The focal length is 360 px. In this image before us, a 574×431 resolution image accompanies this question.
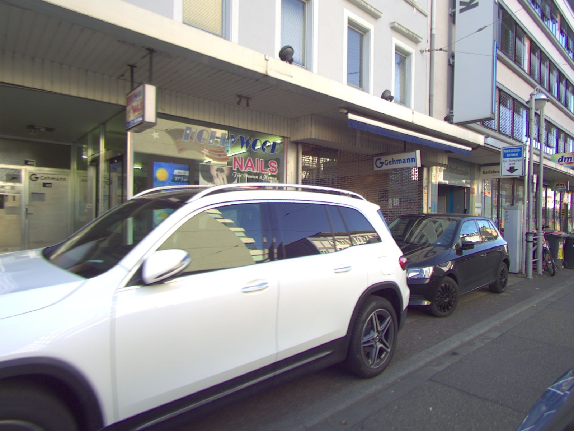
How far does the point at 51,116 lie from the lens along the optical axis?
6.44m

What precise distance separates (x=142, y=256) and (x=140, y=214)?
4.08 ft

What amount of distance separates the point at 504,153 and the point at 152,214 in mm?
9780

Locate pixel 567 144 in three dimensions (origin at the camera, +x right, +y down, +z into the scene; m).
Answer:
(19.27, -4.72, 25.21)

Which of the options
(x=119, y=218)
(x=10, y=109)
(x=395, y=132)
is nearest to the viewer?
(x=119, y=218)

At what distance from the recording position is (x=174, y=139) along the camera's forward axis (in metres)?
6.25

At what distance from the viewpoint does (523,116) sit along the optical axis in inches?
736

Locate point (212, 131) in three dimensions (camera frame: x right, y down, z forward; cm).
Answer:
(-143, -155, 680)

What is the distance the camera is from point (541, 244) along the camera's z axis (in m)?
9.30

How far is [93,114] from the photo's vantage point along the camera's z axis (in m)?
6.36

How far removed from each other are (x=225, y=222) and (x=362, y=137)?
23.0 ft

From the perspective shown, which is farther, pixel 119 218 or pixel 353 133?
pixel 353 133

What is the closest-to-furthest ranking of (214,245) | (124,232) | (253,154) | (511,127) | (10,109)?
(124,232) < (214,245) < (10,109) < (253,154) < (511,127)

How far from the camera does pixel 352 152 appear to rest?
33.3 feet

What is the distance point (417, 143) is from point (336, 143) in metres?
3.37

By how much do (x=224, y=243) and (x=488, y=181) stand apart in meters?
15.8

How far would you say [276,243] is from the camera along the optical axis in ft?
12.3

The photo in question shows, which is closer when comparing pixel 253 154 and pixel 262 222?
pixel 262 222

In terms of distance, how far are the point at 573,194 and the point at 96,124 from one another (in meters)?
31.3

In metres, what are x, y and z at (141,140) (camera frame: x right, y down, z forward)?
(-3.67, -1.80, 8.79)

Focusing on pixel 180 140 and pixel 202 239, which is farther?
pixel 180 140

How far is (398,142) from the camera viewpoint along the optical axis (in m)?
9.86

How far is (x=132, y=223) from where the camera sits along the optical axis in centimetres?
218
